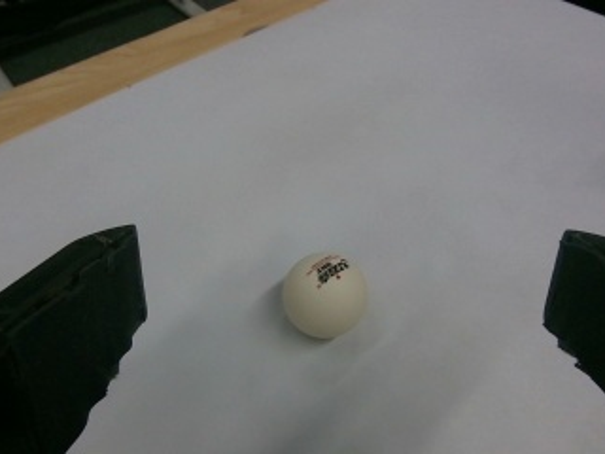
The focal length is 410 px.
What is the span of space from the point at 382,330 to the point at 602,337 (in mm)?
142

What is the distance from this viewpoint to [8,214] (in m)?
0.248

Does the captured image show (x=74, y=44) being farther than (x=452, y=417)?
Yes

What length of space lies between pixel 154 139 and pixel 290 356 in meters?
0.183

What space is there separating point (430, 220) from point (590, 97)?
19.8cm

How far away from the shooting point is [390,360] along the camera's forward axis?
19.7cm

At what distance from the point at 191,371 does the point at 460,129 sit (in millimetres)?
243

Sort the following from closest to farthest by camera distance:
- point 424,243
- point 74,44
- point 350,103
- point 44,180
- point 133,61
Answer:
point 424,243 < point 44,180 < point 350,103 < point 133,61 < point 74,44

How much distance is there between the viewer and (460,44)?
368 mm

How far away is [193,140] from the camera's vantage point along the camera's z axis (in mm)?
289

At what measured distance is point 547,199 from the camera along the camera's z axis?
10.21 inches

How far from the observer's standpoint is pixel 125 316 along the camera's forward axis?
0.079 m

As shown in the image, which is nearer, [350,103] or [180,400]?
[180,400]

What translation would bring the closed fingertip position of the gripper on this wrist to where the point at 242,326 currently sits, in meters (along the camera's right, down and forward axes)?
(-0.041, 0.042, 0.093)

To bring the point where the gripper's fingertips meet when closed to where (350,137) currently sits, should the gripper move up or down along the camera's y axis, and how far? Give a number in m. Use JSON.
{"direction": "up", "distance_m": 0.072}

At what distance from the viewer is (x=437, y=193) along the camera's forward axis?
261mm

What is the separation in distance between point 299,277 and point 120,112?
8.35 inches

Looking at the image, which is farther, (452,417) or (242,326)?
(242,326)

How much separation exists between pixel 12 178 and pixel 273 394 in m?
0.220

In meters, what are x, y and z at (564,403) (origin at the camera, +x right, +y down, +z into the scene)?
(0.120, 0.081, 0.185)

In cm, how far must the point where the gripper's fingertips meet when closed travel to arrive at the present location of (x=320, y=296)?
6.8

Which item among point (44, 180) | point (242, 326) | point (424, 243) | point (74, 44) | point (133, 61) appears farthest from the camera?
point (74, 44)

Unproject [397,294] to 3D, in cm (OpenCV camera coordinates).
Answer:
(5.1, 3.6, 21.8)

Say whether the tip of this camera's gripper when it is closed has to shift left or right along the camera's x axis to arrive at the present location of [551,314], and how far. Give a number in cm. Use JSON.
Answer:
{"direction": "right", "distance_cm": 3.8}

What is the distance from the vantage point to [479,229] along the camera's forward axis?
244 millimetres

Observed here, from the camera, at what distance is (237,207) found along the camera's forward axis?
0.253 m

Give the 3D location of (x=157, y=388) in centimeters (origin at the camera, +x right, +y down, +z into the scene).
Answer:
(-6.6, 7.4, 18.8)
